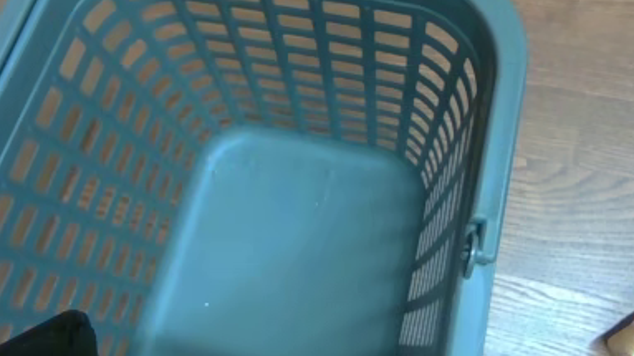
1. Could you estimate how far pixel column 73, row 143 is from the camera?
A. 20.2cm
B. 37.1cm
B.
2. Pixel column 545, row 249 and pixel column 98, row 260: which one is nearer to the camera?
A. pixel column 545, row 249
B. pixel column 98, row 260
B.
3. Of pixel column 535, row 343 and pixel column 376, row 43, which one is farther from the camera?
A. pixel column 376, row 43
B. pixel column 535, row 343
B.
4. Find the distance between pixel column 507, row 219 and the camera.
A. 25.9cm
B. 18.2cm
C. 52.5cm
D. 36.9cm
C.
5. If I'm looking through this camera, how far away is pixel column 484, row 199?
A. 12.7cm
B. 24.0cm
B.
6. Between pixel column 545, row 249 and pixel column 376, row 43, what's the distance?
A. 29.3cm
B. 17.6cm
A.
